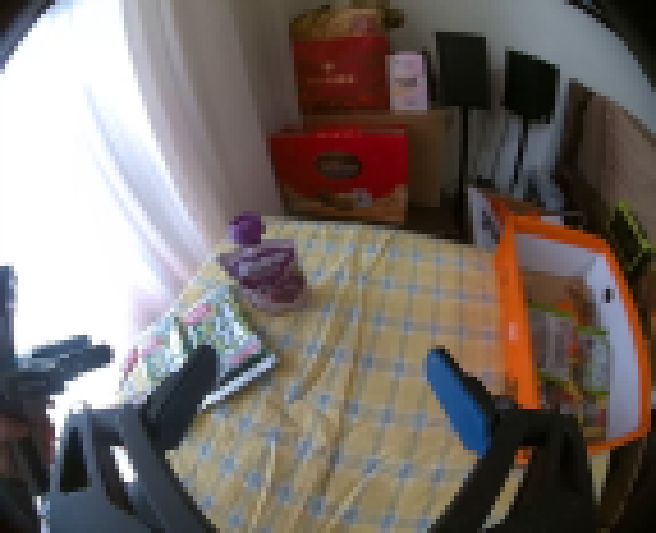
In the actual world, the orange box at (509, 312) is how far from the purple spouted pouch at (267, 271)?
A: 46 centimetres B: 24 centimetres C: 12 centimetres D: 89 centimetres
B
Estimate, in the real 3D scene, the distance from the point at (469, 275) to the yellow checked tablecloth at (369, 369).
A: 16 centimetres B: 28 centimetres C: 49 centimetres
A
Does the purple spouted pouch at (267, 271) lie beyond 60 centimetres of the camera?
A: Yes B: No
B
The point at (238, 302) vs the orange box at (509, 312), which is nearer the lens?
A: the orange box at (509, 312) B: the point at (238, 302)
A
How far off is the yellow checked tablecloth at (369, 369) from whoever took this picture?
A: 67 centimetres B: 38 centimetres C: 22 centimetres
C
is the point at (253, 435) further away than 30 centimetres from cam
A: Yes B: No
B
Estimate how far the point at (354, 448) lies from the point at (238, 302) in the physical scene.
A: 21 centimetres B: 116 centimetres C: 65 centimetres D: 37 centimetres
A
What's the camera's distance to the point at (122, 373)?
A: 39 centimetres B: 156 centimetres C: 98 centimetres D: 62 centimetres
A
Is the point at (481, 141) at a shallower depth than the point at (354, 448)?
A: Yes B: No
B
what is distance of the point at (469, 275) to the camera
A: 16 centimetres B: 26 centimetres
B
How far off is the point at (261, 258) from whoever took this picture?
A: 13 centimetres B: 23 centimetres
B
